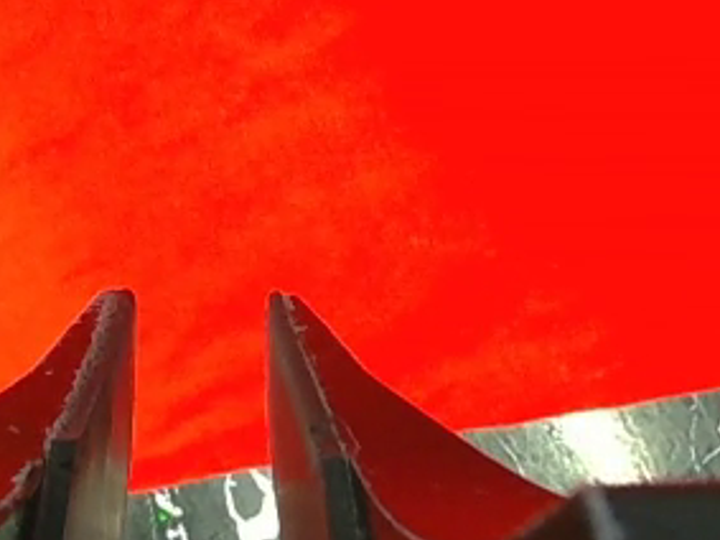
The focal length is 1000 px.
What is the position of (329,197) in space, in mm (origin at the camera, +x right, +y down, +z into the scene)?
(-9, -20, 276)

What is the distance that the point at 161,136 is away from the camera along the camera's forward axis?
0.951 ft

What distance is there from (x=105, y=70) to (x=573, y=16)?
0.448 feet

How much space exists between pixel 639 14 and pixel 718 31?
0.054 feet

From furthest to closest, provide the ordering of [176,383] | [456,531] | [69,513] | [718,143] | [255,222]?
[176,383] → [255,222] → [718,143] → [69,513] → [456,531]

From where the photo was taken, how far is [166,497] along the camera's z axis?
349mm

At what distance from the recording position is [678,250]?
0.803 ft

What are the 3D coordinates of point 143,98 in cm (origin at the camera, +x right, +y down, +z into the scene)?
(-6.4, -5.1, 28.8)

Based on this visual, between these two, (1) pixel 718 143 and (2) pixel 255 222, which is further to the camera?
(2) pixel 255 222

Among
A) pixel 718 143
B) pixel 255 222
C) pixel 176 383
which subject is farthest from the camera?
pixel 176 383

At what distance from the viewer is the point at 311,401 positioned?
0.336ft

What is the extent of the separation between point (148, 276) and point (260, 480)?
7.5cm

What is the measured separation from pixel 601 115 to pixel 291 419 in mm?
151

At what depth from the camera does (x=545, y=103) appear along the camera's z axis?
24.3 cm

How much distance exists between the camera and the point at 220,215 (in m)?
0.293

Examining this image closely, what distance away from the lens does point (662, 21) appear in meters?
0.226

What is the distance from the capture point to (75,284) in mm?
327

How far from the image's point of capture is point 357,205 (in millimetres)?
273

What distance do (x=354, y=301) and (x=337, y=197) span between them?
3.1 cm

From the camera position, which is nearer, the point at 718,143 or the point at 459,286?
the point at 718,143

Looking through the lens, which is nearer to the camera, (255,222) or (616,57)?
(616,57)

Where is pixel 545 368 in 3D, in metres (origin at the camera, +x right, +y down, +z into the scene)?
(0.047, 0.025, 0.270)

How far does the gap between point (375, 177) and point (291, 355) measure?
15.3cm
